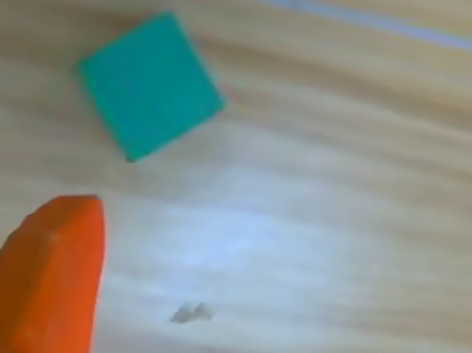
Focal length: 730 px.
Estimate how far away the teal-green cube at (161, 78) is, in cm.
25.4
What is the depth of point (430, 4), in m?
0.309
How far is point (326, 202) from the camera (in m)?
0.317
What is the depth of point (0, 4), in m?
0.281
